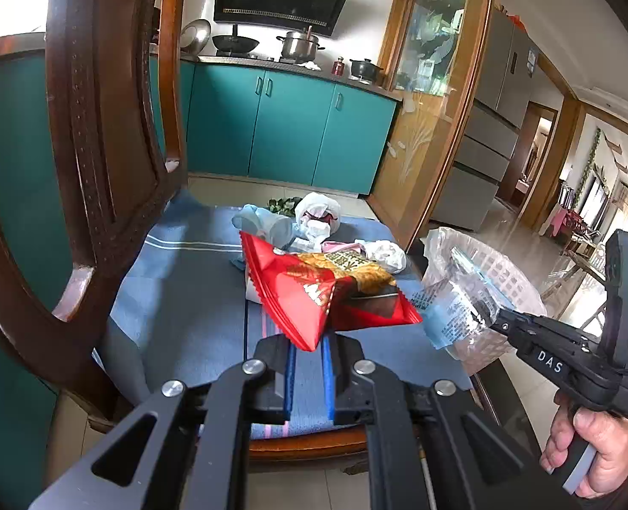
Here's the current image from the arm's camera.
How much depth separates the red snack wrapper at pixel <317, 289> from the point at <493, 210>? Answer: 2.787 m
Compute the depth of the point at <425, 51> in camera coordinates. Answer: 1.132 m
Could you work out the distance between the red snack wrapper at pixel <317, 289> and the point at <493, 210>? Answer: 3.753 m
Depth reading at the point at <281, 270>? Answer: 0.117 m
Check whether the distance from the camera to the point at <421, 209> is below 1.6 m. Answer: Yes
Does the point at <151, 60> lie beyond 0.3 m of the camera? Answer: Yes
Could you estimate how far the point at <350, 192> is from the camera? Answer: 1.780 m
